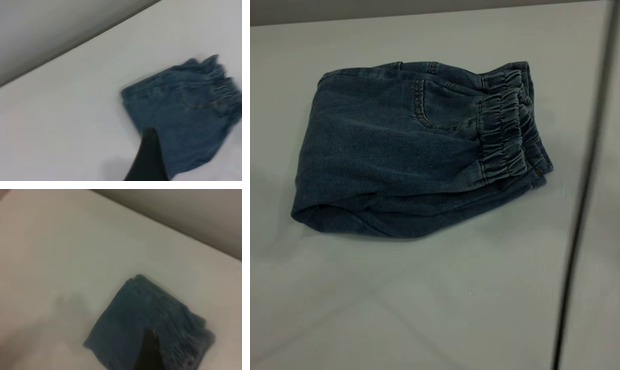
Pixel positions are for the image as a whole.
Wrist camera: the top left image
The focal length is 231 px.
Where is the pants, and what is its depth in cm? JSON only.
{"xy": [185, 113], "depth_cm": 55.0}
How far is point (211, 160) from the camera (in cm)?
56.9
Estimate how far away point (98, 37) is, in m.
0.672
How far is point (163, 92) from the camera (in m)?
0.566
